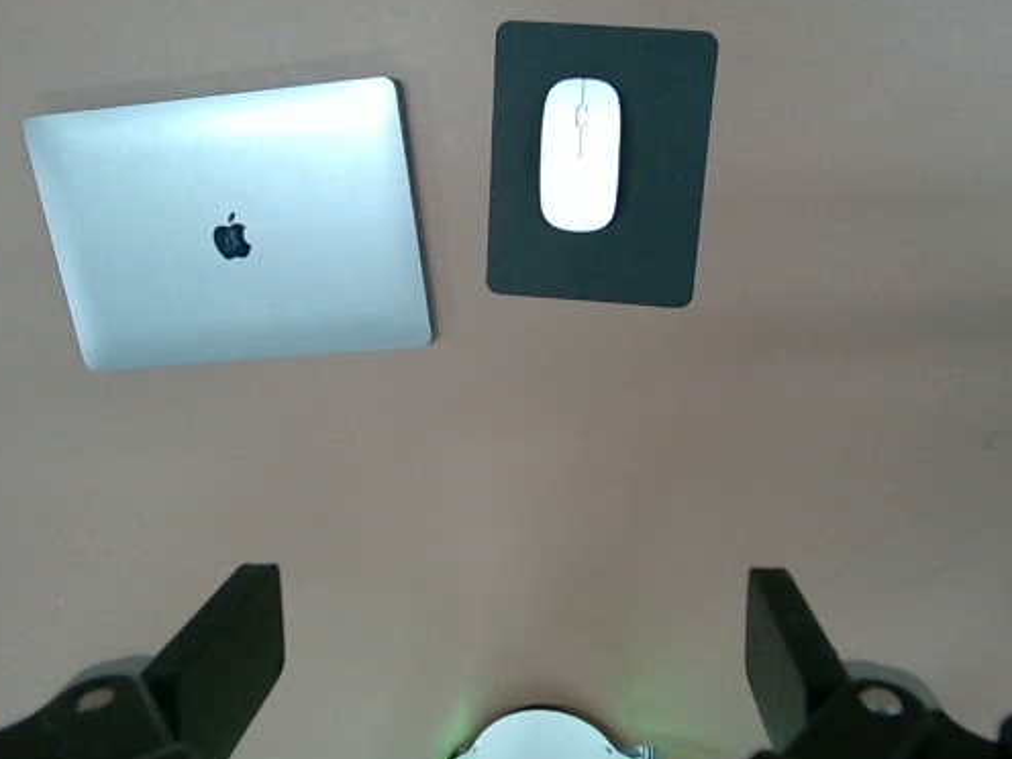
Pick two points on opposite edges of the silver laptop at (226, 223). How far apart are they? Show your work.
Real size ≈ 21.1 cm
Endpoints: (212, 96), (242, 357)
Size in pixels = √((242 − 212)² + (357 − 96)²) = 263 px
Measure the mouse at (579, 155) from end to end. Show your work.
Real size ≈ 11.3 cm
Endpoints: (579, 78), (579, 231)
Size in pixels = 231 − 78 = 153 px
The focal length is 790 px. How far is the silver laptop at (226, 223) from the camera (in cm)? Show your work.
Depth = focal length × real size / size in pixels = 790 × 21.1 / 263 = 63.4 cm
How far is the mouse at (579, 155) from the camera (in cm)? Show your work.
Depth = focal length × real size / size in pixels = 790 × 11.3 / 153 = 58.3 cm
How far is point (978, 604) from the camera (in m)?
0.679
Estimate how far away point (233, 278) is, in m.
0.638
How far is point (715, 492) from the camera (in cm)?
66.8
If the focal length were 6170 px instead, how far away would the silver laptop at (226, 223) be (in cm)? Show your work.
Depth = focal length × real size / size in pixels = 6170 × 21.1 / 263 = 495.0 cm
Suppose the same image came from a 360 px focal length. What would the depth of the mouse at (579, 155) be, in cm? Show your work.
Depth = focal length × real size / size in pixels = 360 × 11.3 / 153 = 26.6 cm
